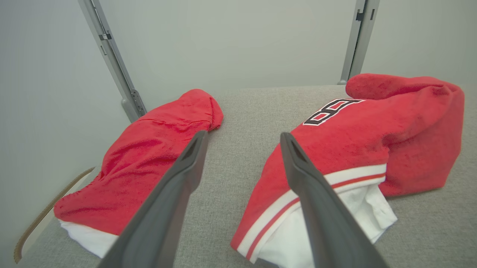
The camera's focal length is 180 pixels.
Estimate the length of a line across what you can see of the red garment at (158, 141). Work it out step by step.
True size ≈ 25.3 cm
Edge pixels: (82, 224), (205, 92)
Size in the image = √((205 - 82)² + (224 - 92)²) = 180 px
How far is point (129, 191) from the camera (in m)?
0.203
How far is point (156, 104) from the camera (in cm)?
92.4
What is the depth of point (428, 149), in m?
0.172
